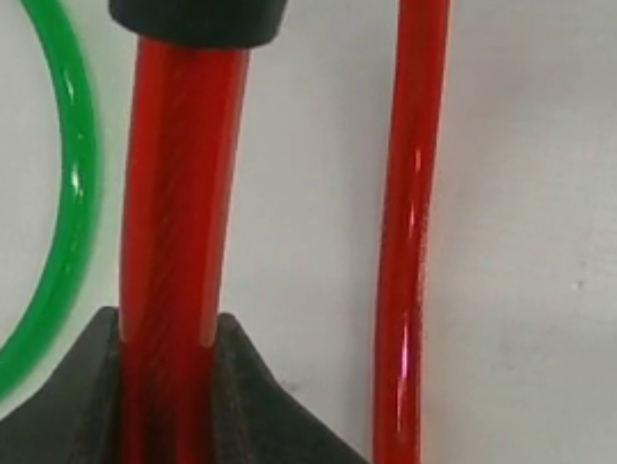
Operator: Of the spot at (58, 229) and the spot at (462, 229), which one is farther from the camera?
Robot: spot at (58, 229)
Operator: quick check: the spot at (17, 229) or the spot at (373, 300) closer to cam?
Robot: spot at (373, 300)
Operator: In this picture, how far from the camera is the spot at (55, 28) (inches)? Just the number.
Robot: 11.7
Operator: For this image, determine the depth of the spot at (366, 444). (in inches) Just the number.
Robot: 10.0
